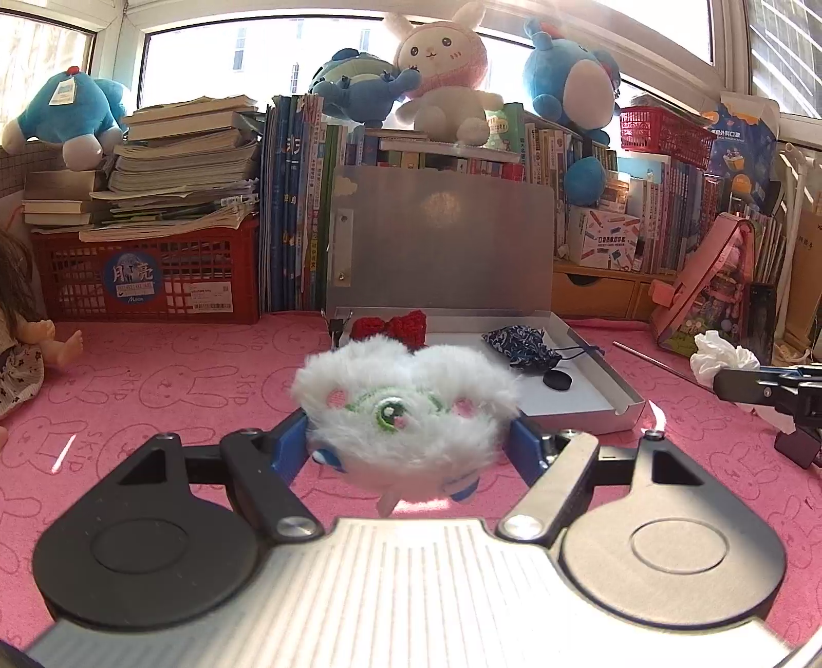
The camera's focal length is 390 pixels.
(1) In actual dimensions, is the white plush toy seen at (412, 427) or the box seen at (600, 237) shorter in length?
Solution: the white plush toy
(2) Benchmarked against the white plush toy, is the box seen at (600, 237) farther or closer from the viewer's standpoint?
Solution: farther
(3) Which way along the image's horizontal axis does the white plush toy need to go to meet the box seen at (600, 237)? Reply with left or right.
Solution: right
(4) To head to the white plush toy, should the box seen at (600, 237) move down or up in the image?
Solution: down
